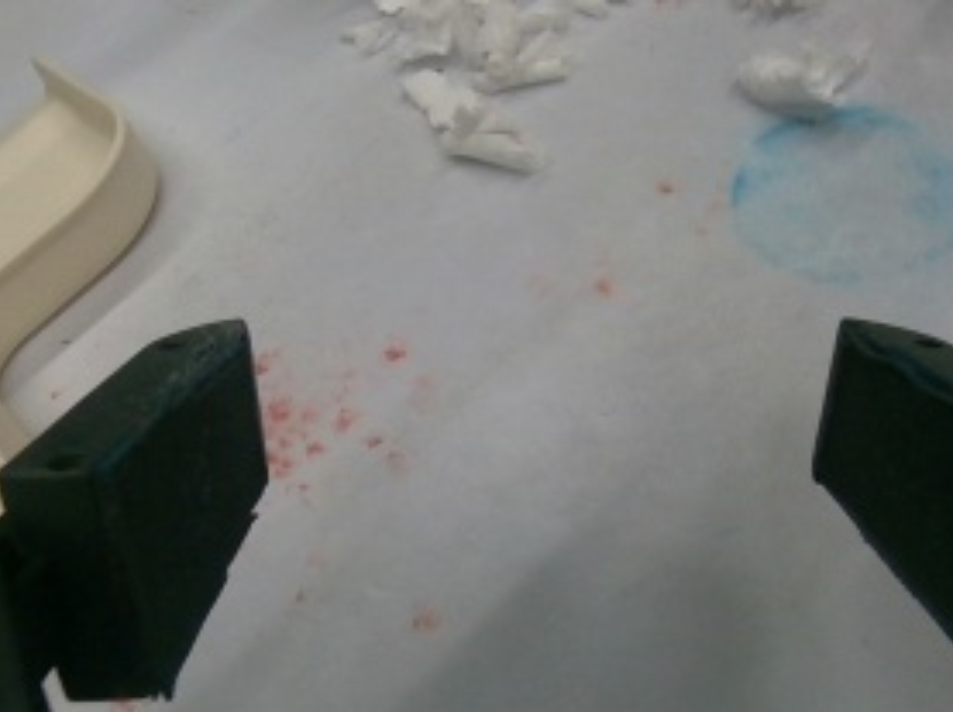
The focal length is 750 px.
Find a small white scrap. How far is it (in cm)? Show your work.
Position in the image: (793, 84)
Edge pixels: (741, 84), (848, 84)
Span in pixels = 848 - 741 = 107 px
Real span ≈ 2.3 cm
Depth = focal length * real span / span in pixels = 750 * 2.3 / 107 = 16.1 cm
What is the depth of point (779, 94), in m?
0.169
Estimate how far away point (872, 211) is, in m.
0.147
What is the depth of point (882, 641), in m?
0.108
